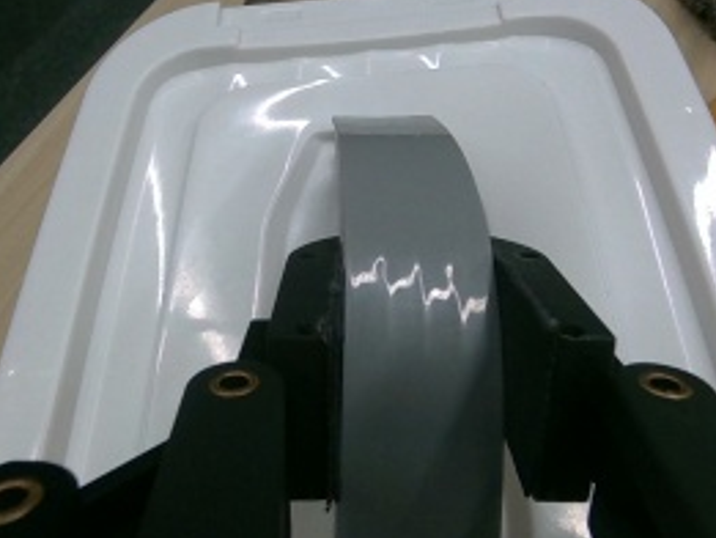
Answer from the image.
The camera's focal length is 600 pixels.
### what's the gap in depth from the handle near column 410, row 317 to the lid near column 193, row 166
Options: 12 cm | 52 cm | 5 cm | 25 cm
12 cm

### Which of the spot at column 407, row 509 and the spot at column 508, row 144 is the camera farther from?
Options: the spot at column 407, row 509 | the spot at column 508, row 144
the spot at column 508, row 144

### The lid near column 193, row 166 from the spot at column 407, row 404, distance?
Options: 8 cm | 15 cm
15 cm

